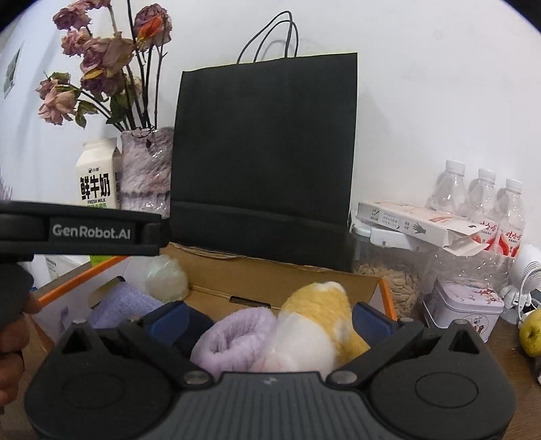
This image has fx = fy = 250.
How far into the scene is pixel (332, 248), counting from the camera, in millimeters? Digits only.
287
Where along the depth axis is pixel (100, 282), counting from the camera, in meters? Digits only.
0.253
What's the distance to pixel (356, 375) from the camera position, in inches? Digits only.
2.2
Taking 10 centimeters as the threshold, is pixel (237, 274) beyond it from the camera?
Yes.
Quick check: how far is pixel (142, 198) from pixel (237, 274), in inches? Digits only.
7.6
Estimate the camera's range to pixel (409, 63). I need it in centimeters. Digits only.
27.2
